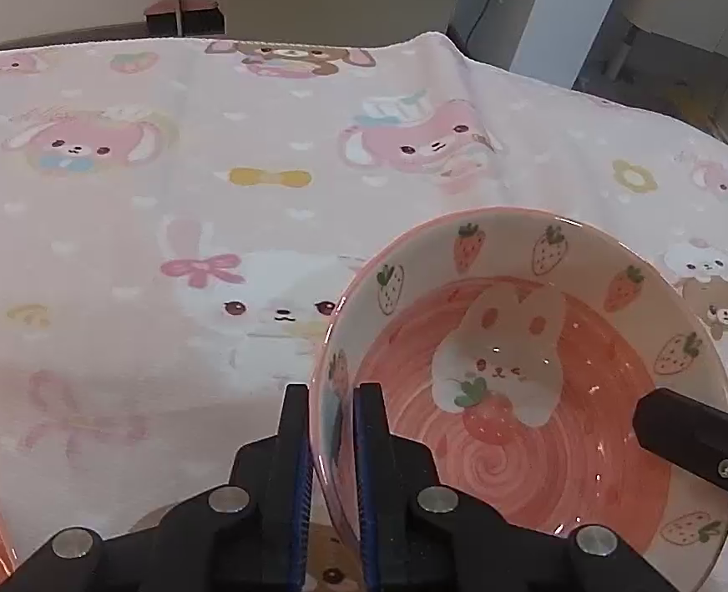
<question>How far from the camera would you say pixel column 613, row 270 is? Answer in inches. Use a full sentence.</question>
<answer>Pixel column 613, row 270 is at a depth of 5.8 in.</answer>
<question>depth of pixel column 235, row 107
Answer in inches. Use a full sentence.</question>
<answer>The distance between the camera and pixel column 235, row 107 comes out to 9.4 in.</answer>
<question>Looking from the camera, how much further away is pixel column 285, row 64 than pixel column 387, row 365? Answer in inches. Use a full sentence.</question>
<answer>The difference in camera distance, pixel column 285, row 64 minus pixel column 387, row 365, is 4.4 in.</answer>
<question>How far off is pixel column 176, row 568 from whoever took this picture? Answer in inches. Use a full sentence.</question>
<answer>The camera is separated from pixel column 176, row 568 by 2.5 in.</answer>
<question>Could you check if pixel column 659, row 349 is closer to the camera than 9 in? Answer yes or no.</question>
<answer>yes</answer>
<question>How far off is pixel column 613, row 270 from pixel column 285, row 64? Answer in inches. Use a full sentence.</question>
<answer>Pixel column 285, row 64 and pixel column 613, row 270 are 8.2 in apart.</answer>
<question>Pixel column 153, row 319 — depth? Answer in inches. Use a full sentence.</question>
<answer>The scene depth at pixel column 153, row 319 is 6.8 in.</answer>
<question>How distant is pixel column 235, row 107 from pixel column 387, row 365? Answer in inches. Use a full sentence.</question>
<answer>The distance separating pixel column 387, row 365 and pixel column 235, row 107 is roughly 6.3 in.</answer>
